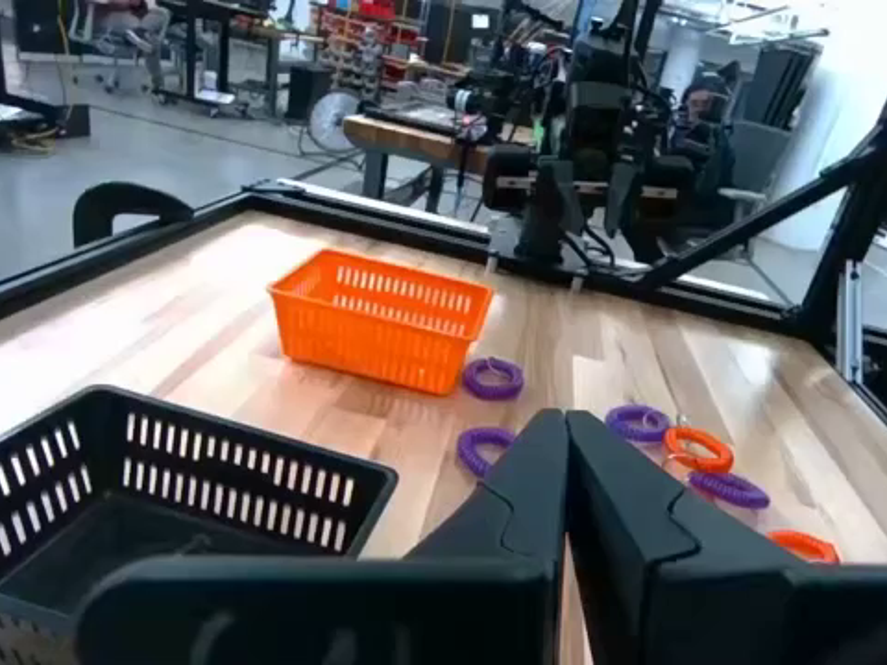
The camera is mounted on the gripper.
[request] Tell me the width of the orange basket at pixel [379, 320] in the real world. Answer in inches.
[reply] 5.6 in
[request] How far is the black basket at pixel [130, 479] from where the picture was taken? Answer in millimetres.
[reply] 293 mm
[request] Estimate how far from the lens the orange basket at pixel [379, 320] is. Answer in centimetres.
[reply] 41.8 cm
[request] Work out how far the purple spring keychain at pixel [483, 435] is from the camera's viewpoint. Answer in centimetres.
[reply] 40.7 cm
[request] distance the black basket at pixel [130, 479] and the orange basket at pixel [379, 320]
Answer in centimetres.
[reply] 17.7 cm
